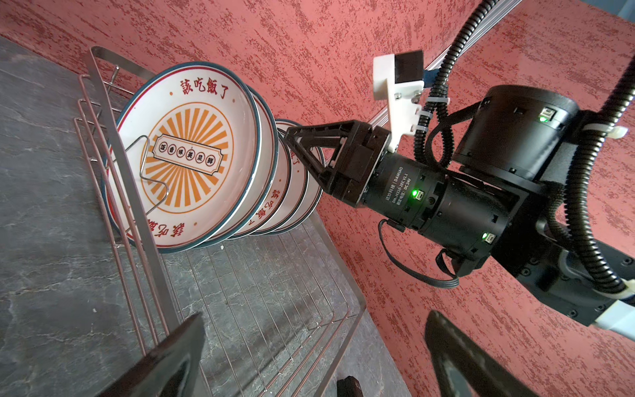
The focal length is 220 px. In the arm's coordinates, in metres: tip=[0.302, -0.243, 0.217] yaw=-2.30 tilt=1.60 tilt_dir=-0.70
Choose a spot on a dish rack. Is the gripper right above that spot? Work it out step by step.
Dish rack: pixel (276, 295)
Where the gripper would land: below the image
Gap right in the image ≈ 0.124 m
Gap up in the image ≈ 0.227 m
Image right, in the arm's axes = (cos(yaw), sin(yaw)) = (cos(-2.30), sin(-2.30)) = (-0.666, -0.746)
Image up, in the arm's axes = (-sin(yaw), cos(yaw)) = (0.746, -0.666)
Move = gap right · image right + gap up · image up = 0.124 · (-0.666, -0.746) + 0.227 · (0.746, -0.666) = (0.087, -0.244) m
Target = tip + move = (0.302, -0.243) + (0.087, -0.244) = (0.389, -0.487) m
Distance to move = √(0.087² + (-0.244)²) = 0.259 m
Lined up (within 0.02 m)? 0.259 ≥ 0.02, so no
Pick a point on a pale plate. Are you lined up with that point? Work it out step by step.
Pale plate: pixel (294, 196)
Where the gripper would land: below the image
Gap right in the image ≈ 0.027 m
Gap up in the image ≈ 0.263 m
Image right, in the arm's axes = (cos(yaw), sin(yaw)) = (cos(-2.30), sin(-2.30)) = (-0.666, -0.746)
Image up, in the arm's axes = (-sin(yaw), cos(yaw)) = (0.746, -0.666)
Move = gap right · image right + gap up · image up = 0.027 · (-0.666, -0.746) + 0.263 · (0.746, -0.666) = (0.178, -0.195) m
Target = tip + move = (0.302, -0.243) + (0.178, -0.195) = (0.480, -0.438) m
Distance to move = √(0.178² + (-0.195)²) = 0.264 m
Lined up (within 0.02 m)? 0.264 ≥ 0.02, so no
